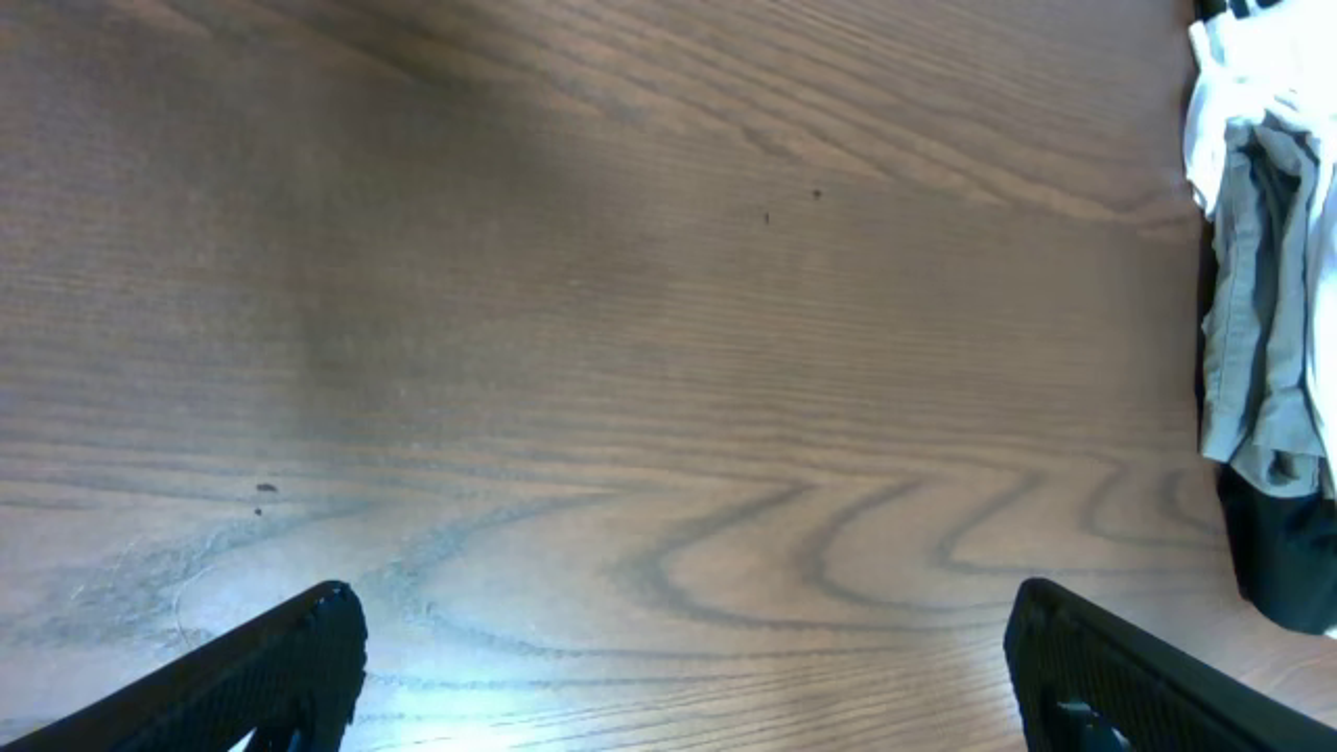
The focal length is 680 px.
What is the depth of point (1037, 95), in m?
0.471
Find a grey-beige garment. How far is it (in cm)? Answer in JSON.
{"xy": [1260, 437], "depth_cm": 50.3}
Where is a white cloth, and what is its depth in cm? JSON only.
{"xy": [1264, 53], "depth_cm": 53.2}
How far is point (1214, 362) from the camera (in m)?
0.519
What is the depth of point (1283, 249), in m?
0.502
